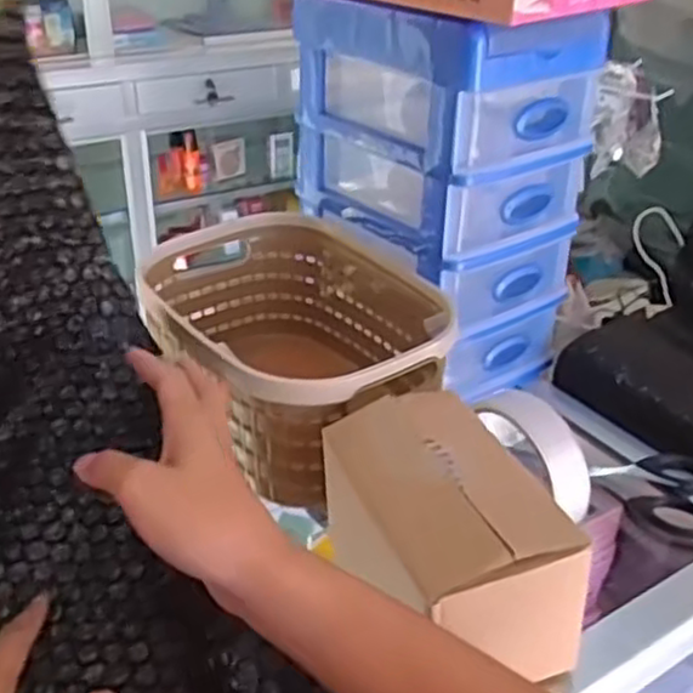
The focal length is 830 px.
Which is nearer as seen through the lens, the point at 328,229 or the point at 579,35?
the point at 579,35

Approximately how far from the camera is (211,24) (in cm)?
215.5

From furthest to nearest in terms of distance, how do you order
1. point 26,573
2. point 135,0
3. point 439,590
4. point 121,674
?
point 135,0, point 26,573, point 121,674, point 439,590

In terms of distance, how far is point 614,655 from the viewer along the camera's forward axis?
632 millimetres

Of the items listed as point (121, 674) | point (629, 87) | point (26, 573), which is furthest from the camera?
point (629, 87)

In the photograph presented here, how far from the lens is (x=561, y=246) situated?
1.981 ft

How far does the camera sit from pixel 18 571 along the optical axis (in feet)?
1.463

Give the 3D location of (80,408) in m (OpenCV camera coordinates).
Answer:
(-0.163, 0.038, 0.503)

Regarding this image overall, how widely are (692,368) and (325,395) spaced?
0.291 metres

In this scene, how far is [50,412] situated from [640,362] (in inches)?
16.15

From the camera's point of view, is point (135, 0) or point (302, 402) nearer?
point (302, 402)

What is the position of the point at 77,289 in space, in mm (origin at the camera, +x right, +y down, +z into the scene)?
(-166, -35, 503)

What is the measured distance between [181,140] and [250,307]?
4.343ft

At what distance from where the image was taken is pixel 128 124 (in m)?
1.727

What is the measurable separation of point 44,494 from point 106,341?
0.104 metres

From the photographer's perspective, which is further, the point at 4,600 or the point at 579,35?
the point at 579,35

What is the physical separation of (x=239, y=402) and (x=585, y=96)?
30.6 cm

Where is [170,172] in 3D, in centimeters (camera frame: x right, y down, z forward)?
(-41.0, -40.4, 190.6)

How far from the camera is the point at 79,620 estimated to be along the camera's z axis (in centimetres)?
42.5

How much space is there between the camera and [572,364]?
62.7 centimetres

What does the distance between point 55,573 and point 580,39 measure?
17.46 inches

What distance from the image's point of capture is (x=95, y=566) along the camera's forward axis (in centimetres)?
44.8

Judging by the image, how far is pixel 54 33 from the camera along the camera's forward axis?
5.697 ft
